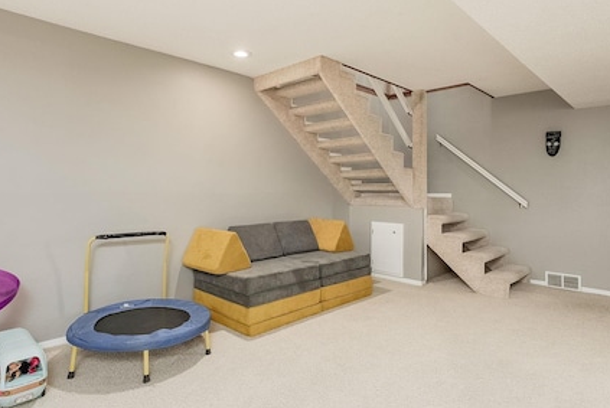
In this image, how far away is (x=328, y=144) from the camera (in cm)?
488

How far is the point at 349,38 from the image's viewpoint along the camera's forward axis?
320cm

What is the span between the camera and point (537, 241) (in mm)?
4998

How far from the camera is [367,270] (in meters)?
4.41

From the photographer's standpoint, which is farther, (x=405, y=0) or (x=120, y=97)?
(x=120, y=97)

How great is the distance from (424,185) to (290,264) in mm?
2054

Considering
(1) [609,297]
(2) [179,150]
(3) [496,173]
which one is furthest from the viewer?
(3) [496,173]

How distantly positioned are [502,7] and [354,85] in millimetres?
1978

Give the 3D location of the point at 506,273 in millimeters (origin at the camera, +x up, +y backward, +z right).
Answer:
(-785, -4682, 2309)

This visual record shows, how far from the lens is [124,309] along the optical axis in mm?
3025

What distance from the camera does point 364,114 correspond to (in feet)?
13.9

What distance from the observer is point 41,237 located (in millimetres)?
2917

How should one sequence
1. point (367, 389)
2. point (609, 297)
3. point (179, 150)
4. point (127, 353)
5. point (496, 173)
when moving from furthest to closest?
1. point (496, 173)
2. point (609, 297)
3. point (179, 150)
4. point (127, 353)
5. point (367, 389)

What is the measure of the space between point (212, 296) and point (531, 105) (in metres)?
4.39

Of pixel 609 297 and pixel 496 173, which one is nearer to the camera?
pixel 609 297

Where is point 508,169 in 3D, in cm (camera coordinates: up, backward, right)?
(45, -519, 261)

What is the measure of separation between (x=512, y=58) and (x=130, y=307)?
3.94 metres

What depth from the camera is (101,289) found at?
3.25 metres

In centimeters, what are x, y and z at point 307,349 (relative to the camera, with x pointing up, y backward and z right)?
(-107, -299, 2)

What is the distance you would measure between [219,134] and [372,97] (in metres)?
2.33

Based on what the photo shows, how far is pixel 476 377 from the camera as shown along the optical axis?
2.58m

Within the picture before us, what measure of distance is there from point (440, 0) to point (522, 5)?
0.55 m
